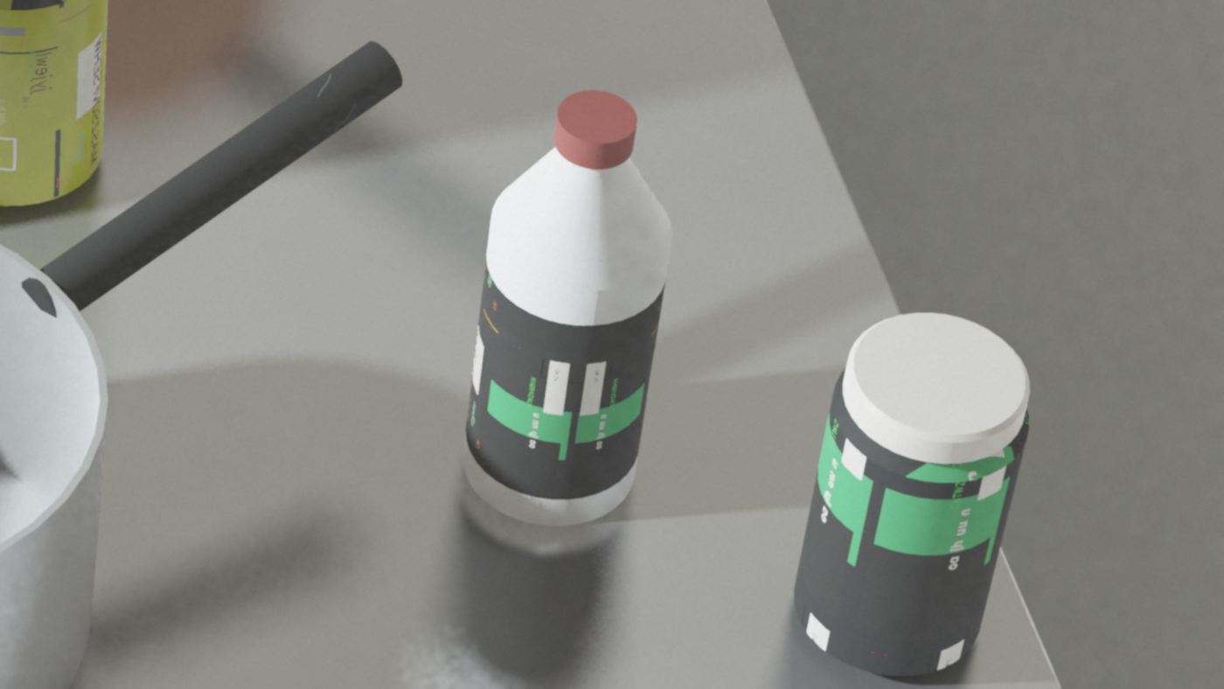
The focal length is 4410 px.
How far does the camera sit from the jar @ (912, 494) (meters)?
About 1.6 m.

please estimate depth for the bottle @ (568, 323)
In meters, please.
The depth is 1.7 m.

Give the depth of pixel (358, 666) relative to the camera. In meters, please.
Pixel (358, 666) sits about 1.7 m away.

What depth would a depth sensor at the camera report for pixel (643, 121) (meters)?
About 1.9 m.

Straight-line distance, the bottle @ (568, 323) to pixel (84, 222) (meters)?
My estimate is 0.3 m.

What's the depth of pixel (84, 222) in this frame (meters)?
It's 1.8 m away.

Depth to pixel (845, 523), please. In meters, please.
Approximately 1.7 m.

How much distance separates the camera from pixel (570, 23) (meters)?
Looks like 2.0 m.

